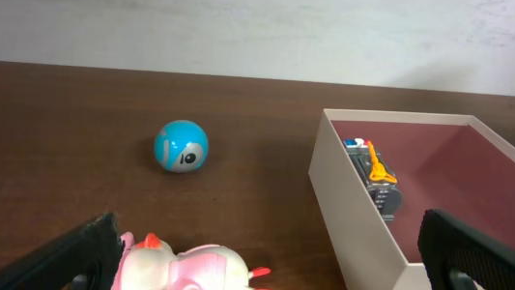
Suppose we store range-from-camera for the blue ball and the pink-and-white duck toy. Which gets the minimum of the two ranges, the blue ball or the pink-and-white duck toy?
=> the pink-and-white duck toy
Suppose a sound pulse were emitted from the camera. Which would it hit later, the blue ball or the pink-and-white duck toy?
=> the blue ball
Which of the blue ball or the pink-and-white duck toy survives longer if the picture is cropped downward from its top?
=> the pink-and-white duck toy
